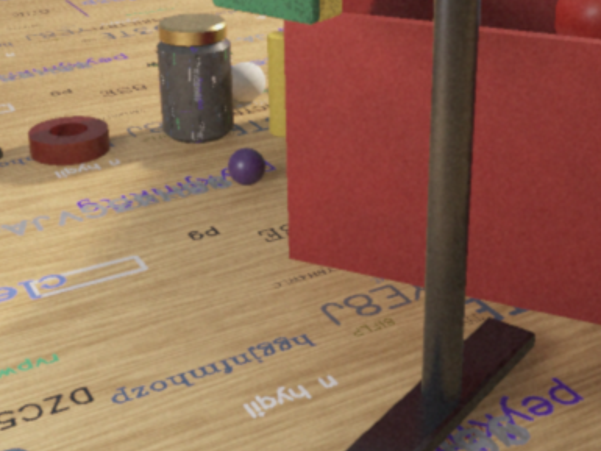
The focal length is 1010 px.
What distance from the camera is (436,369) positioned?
507 mm

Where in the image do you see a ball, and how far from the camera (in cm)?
[247, 81], 93.2 cm

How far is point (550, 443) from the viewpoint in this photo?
0.504 metres

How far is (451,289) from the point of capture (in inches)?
19.12

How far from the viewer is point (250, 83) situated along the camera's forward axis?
933 mm

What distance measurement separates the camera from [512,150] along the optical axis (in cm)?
57.5

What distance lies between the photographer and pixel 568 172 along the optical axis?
22.28 inches

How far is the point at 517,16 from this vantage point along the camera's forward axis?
796 millimetres

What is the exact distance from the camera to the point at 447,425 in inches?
19.79
